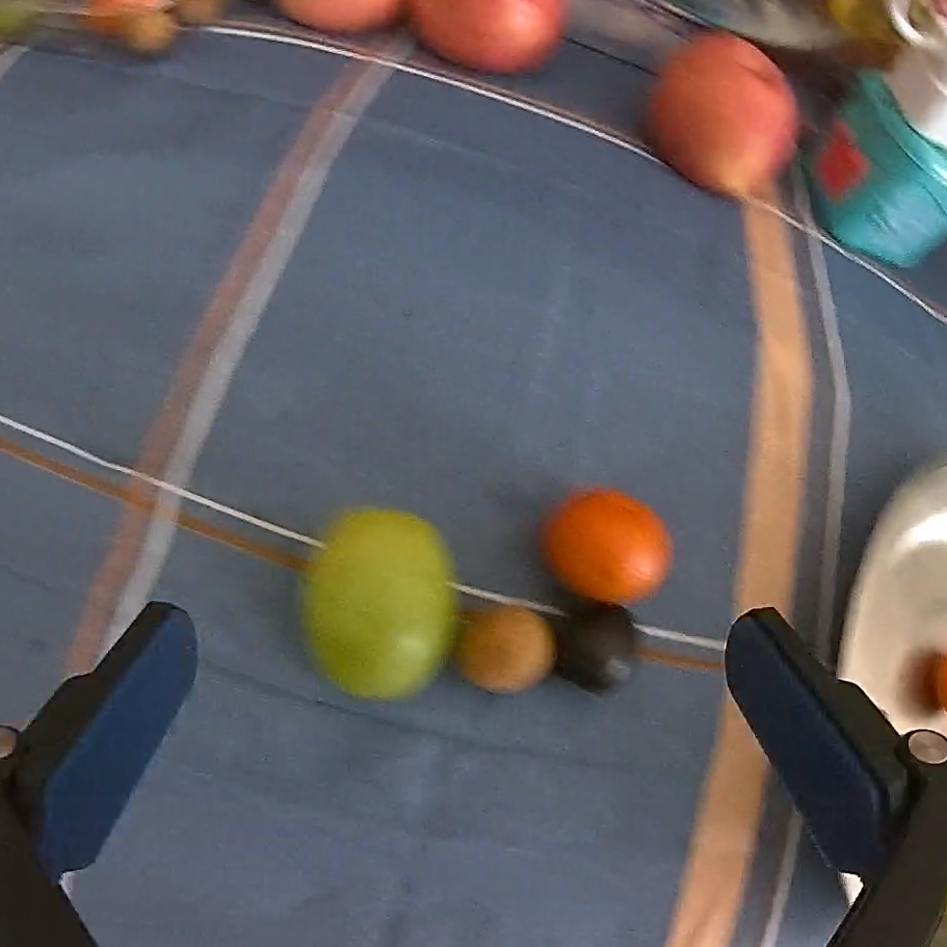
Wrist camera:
Prompt: I want to know how far the dark fruit located at (598, 633) is from the camera. (Unit: cm) Round it. Tell me briefly.
Response: Roughly 17cm.

Prompt: Across, is the green fruit located at (378, 600) bigger than 2cm?
Response: yes

Prompt: Please report the distance between the lens and the orange located at (603, 540). (Unit: cm) Round it. Tell me briefly.
Response: 18cm, roughly.

